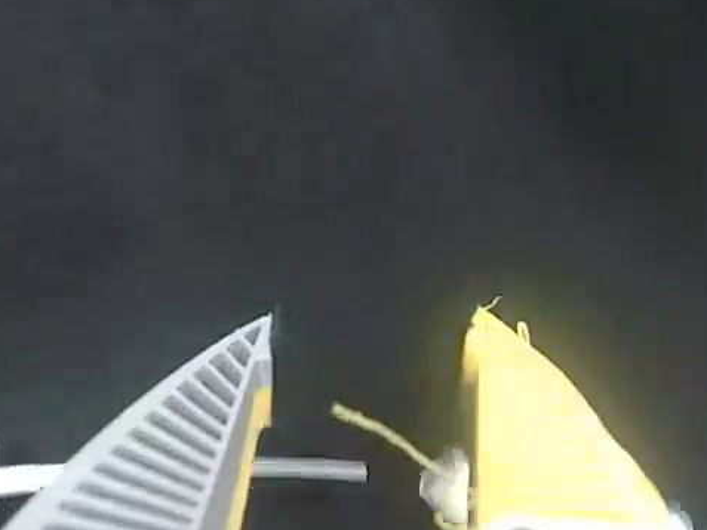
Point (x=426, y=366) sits 227 mm from the camera.
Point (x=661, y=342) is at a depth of 278 mm.
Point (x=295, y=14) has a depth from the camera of 232 mm.
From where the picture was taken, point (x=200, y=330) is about 196 mm away.
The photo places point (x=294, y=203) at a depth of 217 mm.
